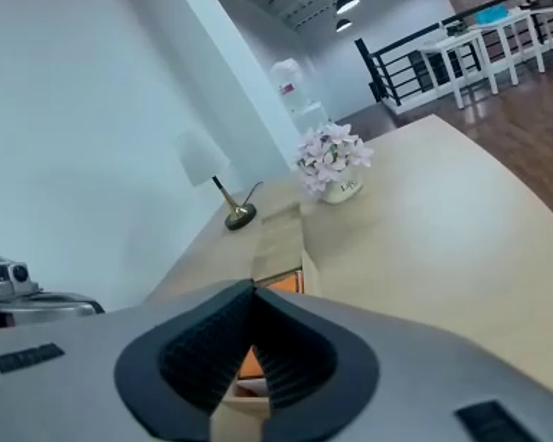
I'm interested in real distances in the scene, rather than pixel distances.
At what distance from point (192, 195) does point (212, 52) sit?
2.677 feet

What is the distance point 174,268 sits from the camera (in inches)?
30.63

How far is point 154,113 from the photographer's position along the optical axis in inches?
32.61

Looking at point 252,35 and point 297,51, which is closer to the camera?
point 252,35

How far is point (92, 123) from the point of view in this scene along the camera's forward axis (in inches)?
22.93

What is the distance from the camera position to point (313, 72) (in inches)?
168.46

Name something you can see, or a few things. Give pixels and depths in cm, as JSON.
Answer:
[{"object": "box", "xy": [280, 239], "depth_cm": 46.4}]

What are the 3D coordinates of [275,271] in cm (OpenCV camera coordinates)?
(-0.1, 8.9, 38.8)

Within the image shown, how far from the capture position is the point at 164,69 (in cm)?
89.6

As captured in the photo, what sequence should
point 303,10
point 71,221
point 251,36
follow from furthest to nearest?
point 303,10 → point 251,36 → point 71,221

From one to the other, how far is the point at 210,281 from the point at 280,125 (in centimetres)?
111.7

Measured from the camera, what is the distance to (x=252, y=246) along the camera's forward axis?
643 mm

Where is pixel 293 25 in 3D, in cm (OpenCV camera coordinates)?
(48.7, -438.9, 371.9)

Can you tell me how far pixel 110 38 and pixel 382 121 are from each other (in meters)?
3.249

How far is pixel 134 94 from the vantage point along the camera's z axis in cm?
74.0

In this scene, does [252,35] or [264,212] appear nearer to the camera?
[264,212]

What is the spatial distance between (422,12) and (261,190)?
539.3cm

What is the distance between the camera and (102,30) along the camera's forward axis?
1.900 ft
